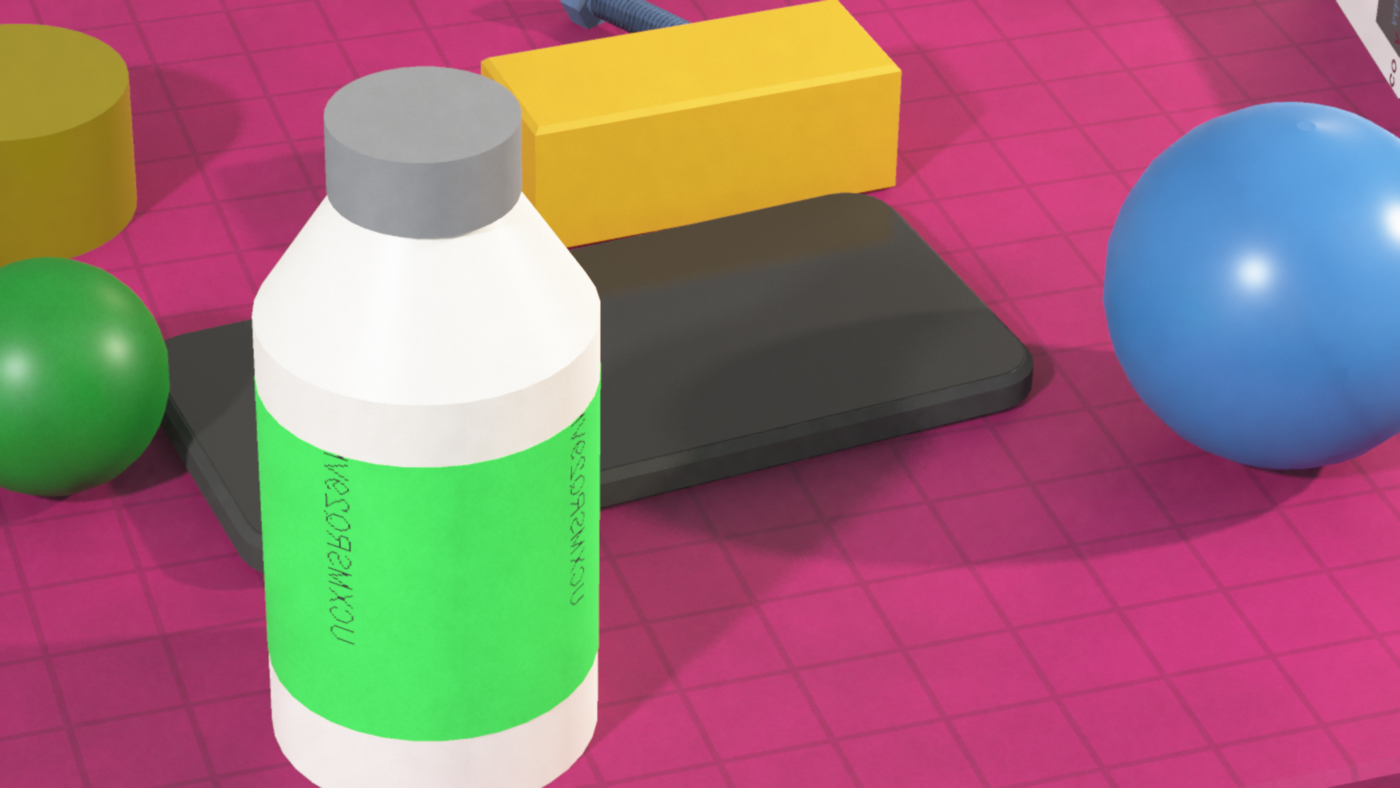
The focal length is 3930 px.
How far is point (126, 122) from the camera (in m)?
0.78
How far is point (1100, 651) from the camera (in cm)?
67.7
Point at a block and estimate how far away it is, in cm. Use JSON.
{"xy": [702, 120], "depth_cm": 77.9}
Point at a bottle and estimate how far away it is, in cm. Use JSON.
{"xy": [429, 454], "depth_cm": 59.8}
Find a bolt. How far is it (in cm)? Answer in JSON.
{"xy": [621, 14], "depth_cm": 85.2}
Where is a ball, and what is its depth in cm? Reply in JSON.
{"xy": [74, 376], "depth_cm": 68.3}
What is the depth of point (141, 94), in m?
0.83
